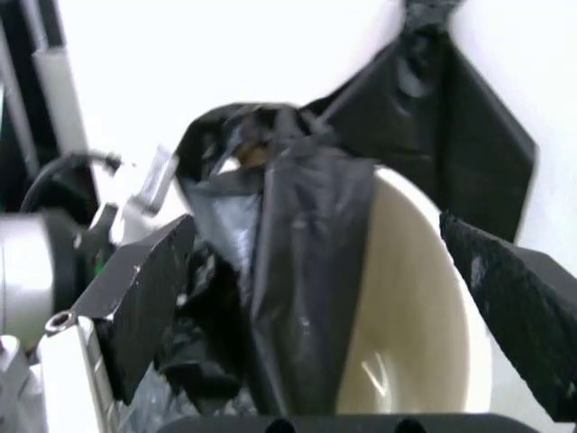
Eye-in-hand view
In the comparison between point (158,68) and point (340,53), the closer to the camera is point (340,53).
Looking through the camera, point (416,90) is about 38.4 cm away.
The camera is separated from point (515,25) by 34.0 cm.
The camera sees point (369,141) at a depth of 42.5 cm.
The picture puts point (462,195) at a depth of 39.0 cm.
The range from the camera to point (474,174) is 37.6 cm.
